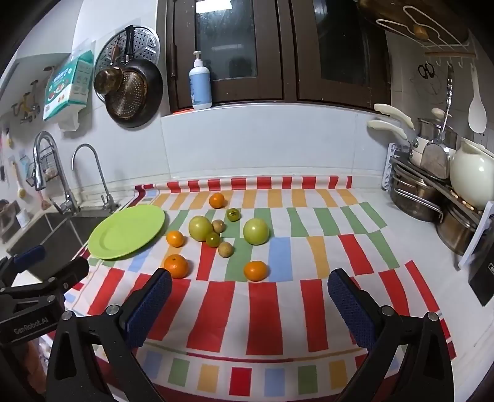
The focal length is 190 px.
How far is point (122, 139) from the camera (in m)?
0.506
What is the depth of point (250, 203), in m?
0.494
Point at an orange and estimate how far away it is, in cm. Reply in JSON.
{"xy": [254, 270], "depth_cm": 27.4}
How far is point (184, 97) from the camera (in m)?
0.504
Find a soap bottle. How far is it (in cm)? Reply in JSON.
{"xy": [199, 79], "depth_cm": 42.2}
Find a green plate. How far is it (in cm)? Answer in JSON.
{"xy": [129, 229], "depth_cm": 40.8}
